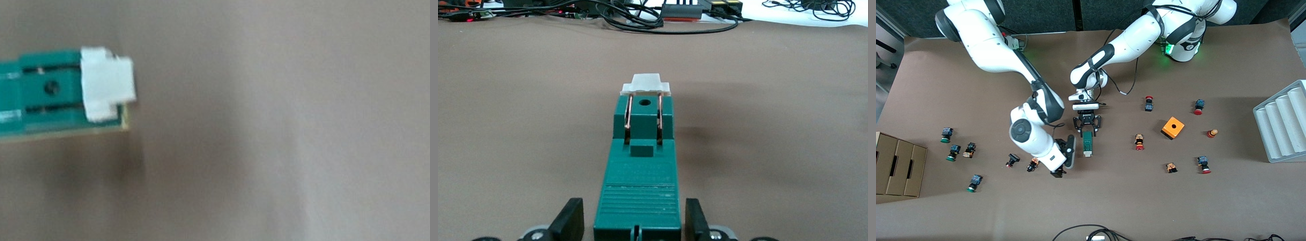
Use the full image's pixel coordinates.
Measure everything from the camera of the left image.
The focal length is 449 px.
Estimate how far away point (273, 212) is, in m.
0.284
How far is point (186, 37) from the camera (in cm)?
29.2
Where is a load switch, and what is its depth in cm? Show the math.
Pixel: (18, 96)
Opposite edges: (13, 62), (21, 136)
Apparent span = √((21 − 13)² + (136 − 62)²) = 74 px
Real span ≈ 4.3 cm
Depth = focal length × real span ÷ apparent span = 449 × 4.3 ÷ 74 = 26.1 cm
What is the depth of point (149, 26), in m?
0.291
